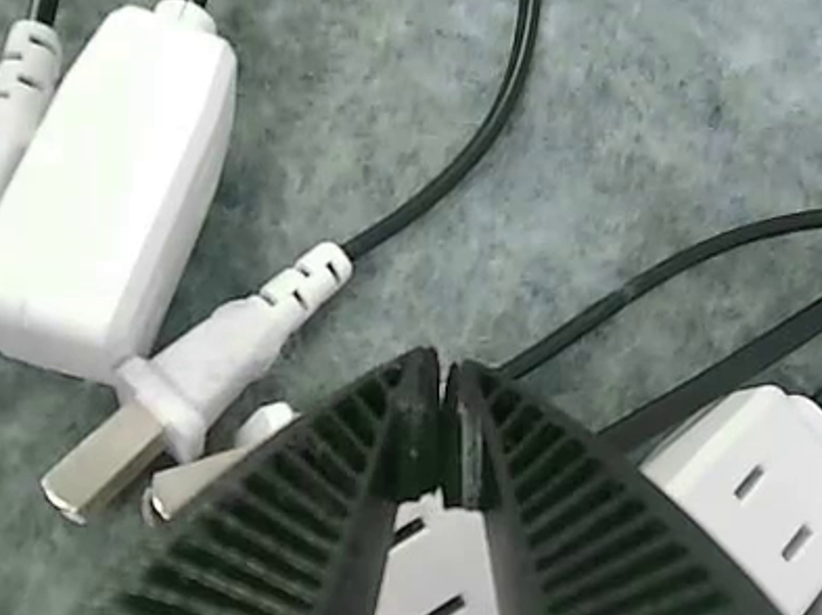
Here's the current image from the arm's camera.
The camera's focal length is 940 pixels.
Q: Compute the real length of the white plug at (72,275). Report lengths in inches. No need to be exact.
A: 2in
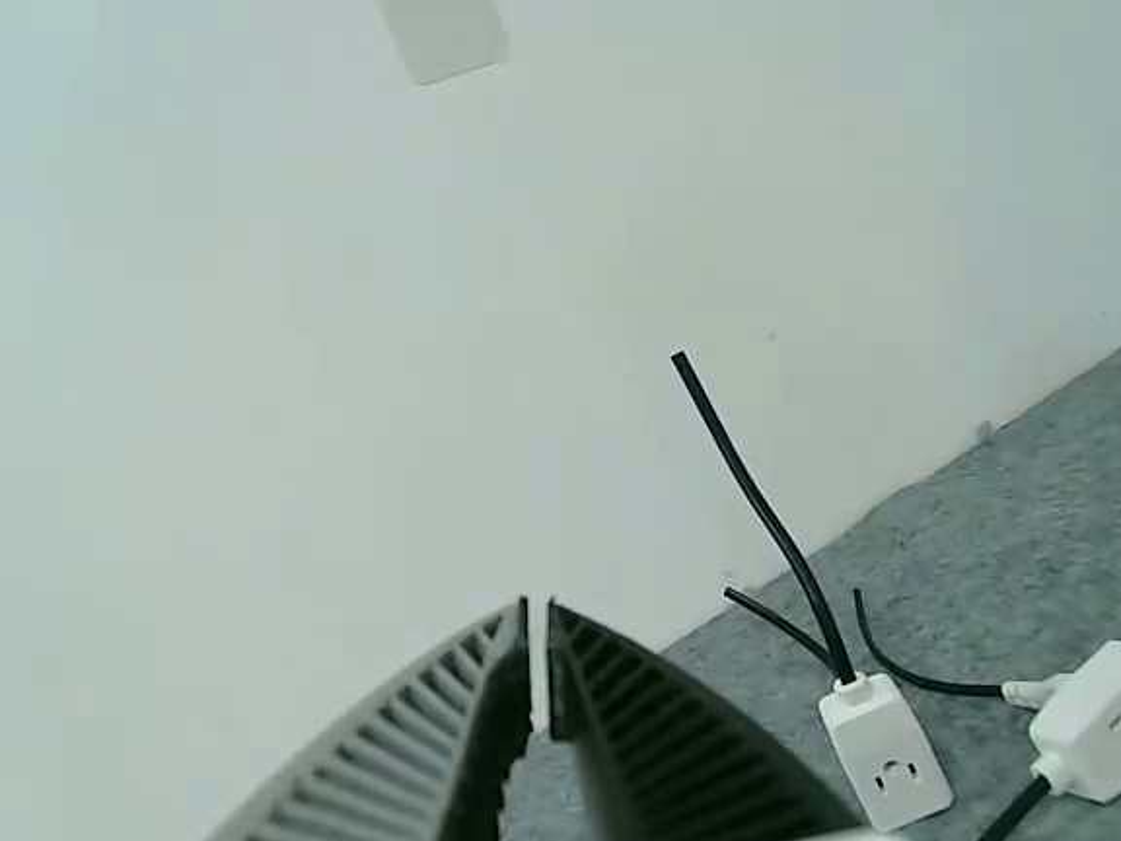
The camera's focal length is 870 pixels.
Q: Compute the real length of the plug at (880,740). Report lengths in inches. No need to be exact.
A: 2in
